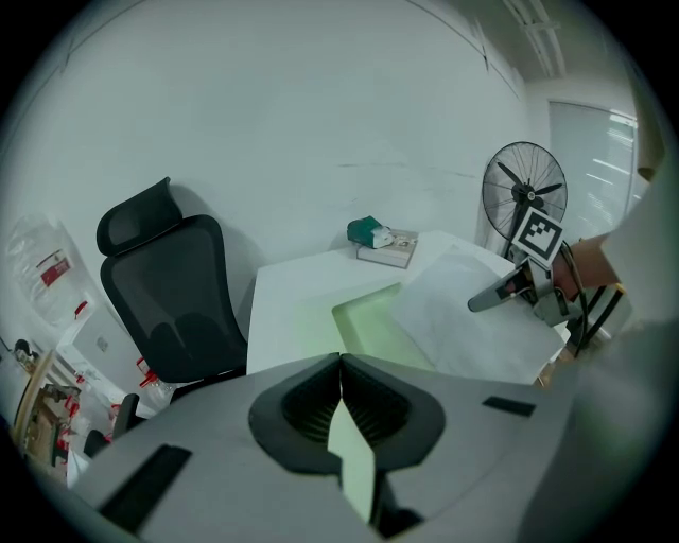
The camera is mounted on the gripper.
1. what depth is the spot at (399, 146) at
It's about 0.562 metres away.
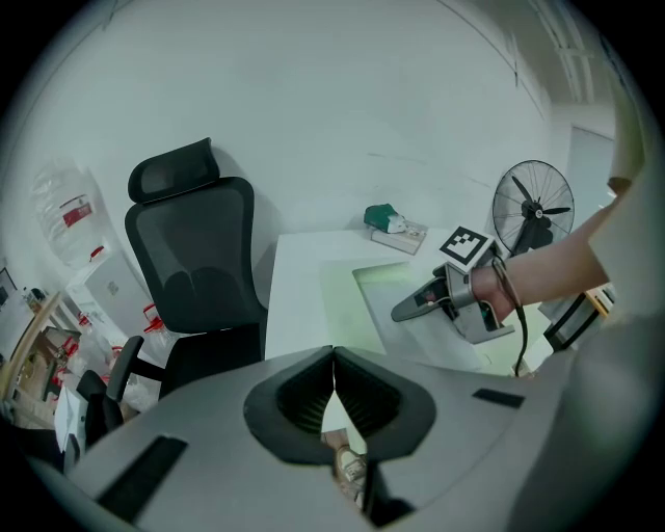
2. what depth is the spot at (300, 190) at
It's about 0.583 metres away.
